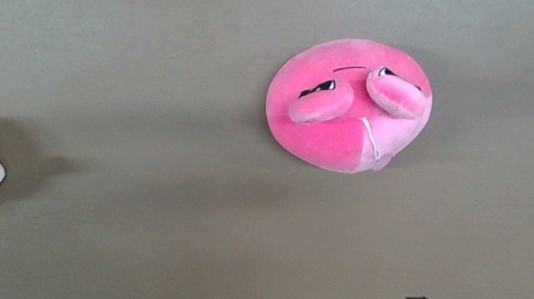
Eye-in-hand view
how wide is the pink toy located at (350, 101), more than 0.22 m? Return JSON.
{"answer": false}

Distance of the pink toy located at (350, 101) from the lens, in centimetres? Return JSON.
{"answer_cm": 40.4}

